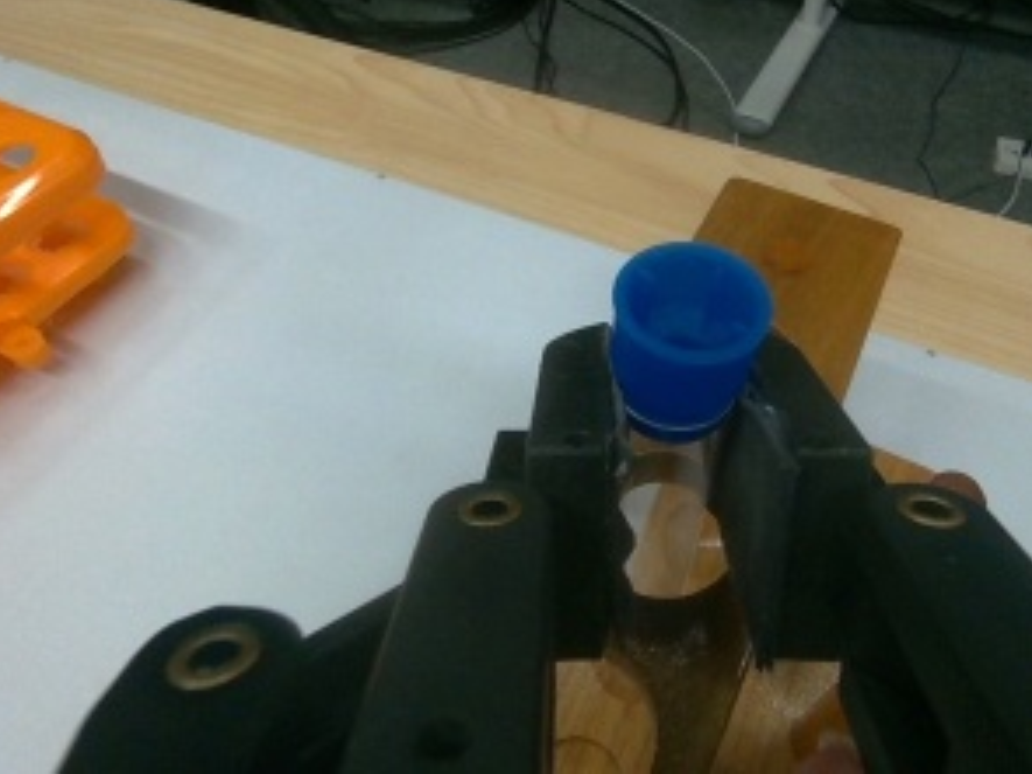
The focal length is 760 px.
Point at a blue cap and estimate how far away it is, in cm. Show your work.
Position in the image: (690, 299)
Endpoints: (614, 337), (757, 346)
Size in pixels = sqrt((757 - 614)^2 + (346 - 337)^2) = 143 px
Actual size: about 1.3 cm
Depth = focal length * actual size / size in pixels = 760 * 1.3 / 143 = 6.9 cm
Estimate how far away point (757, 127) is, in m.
1.33
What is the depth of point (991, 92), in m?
1.41
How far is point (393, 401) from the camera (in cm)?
22.1
